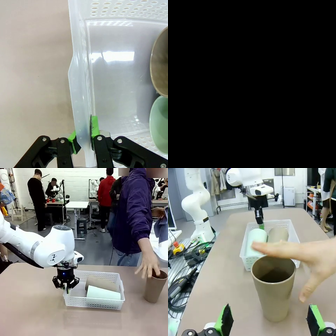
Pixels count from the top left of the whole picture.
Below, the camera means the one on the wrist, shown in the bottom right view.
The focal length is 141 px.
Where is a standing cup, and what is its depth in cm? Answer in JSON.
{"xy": [273, 289], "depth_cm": 24.9}
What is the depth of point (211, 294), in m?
0.432
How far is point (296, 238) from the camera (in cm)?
52.9
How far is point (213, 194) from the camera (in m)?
3.334
